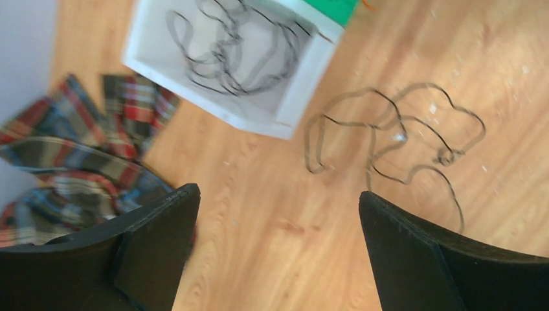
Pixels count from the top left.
- If you want to line up with the smooth white plastic bin at (149, 57), is it a left or a right move?
= left
- Is the plaid cloth at (79, 147) right of the gripper or left of it?
= left
- Is the plaid cloth at (79, 147) beyond where the jaws end up after a 30 cm advance along their pointing direction? Reply YES or NO.
= NO
